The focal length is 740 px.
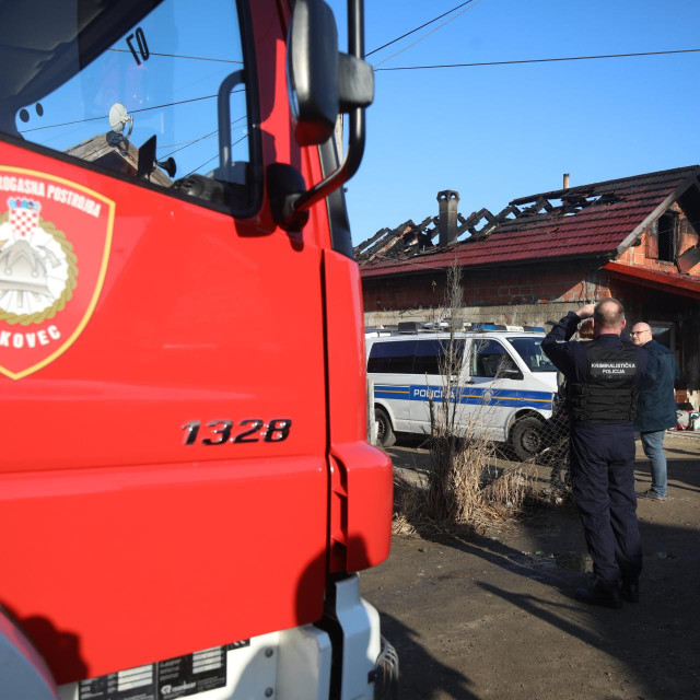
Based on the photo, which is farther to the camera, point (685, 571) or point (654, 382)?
point (654, 382)

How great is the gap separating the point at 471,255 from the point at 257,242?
1623 cm

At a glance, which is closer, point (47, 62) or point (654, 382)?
point (47, 62)

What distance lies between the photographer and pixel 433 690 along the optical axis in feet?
12.1

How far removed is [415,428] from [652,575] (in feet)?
23.4

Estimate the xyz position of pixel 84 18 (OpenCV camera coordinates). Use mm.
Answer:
(-753, -943, 2090)

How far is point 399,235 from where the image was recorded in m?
21.8

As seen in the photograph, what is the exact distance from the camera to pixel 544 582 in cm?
525

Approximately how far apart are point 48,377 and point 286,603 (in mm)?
902

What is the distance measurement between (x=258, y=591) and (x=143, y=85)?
148cm

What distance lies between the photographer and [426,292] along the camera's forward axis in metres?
19.0

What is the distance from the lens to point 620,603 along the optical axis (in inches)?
183

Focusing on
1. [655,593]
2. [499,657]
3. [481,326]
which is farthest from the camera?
[481,326]

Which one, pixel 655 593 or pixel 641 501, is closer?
pixel 655 593

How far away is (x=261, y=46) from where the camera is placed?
215 cm

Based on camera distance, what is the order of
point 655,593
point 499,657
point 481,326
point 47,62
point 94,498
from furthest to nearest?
1. point 481,326
2. point 655,593
3. point 499,657
4. point 47,62
5. point 94,498

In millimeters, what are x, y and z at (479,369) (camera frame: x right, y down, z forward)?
(2028, 300, 11516)

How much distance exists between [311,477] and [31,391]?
79cm

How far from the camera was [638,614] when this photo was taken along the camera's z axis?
4602 mm

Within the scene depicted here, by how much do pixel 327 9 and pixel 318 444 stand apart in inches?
46.3

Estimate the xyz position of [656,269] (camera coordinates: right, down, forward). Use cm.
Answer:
(696, -182, 1669)

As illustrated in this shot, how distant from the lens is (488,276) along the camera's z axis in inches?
686

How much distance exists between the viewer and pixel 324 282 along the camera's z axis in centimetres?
218
